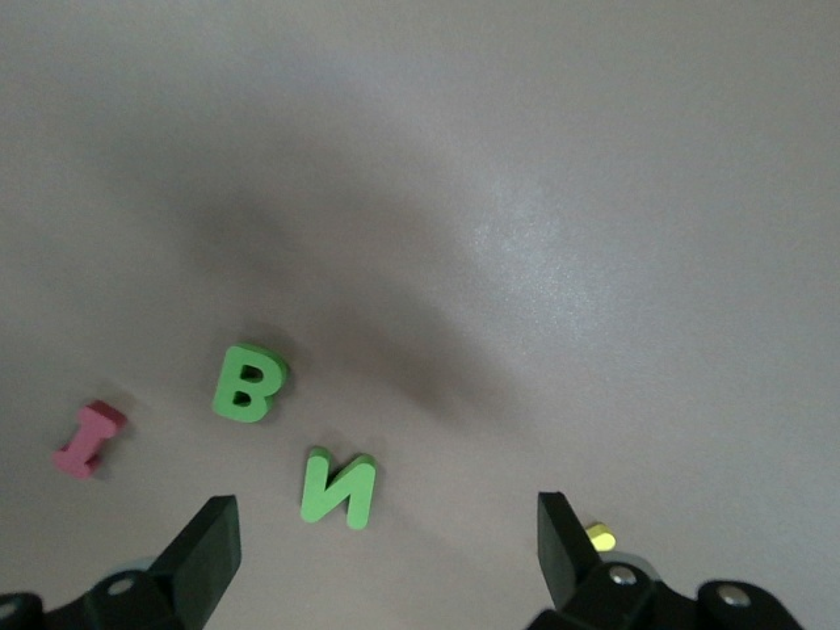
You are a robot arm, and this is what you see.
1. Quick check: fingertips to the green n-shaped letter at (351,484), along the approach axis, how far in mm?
Around 53 millimeters to go.
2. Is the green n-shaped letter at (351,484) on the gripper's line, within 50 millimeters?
yep
